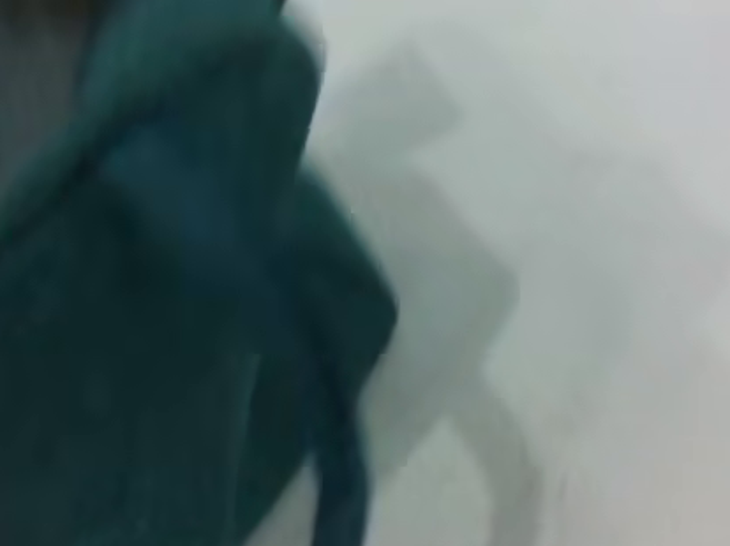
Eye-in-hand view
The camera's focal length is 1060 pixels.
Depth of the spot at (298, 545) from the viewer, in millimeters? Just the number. 298
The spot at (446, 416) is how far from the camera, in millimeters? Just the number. 302
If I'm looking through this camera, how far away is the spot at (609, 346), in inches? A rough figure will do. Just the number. 12
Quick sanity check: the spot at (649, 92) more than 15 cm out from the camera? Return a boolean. true
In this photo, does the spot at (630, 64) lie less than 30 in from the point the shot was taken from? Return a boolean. true
